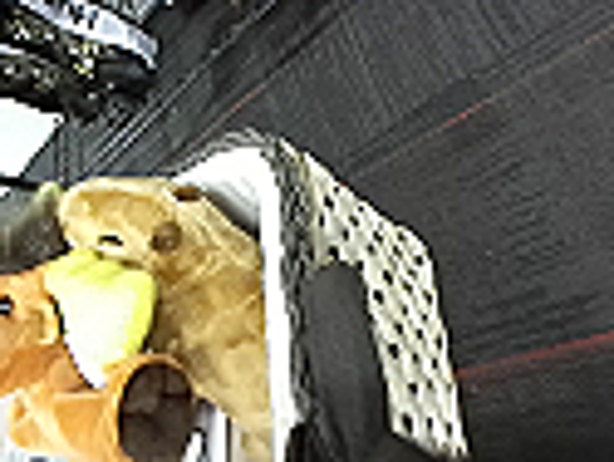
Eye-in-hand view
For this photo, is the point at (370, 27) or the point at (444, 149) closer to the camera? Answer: The point at (444, 149).
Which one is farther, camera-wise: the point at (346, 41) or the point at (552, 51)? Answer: The point at (346, 41).
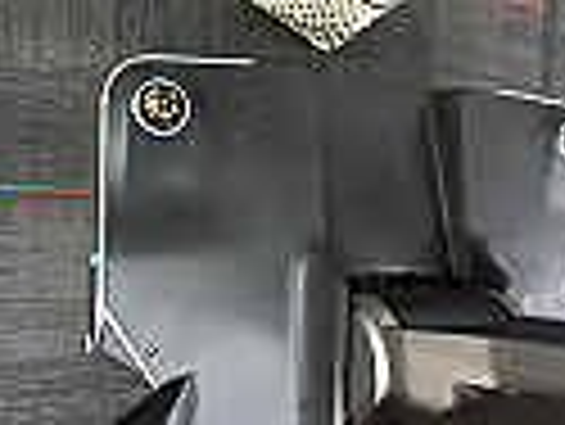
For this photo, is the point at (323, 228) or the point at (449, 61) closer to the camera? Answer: The point at (323, 228).
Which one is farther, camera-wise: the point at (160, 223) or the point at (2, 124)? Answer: The point at (2, 124).
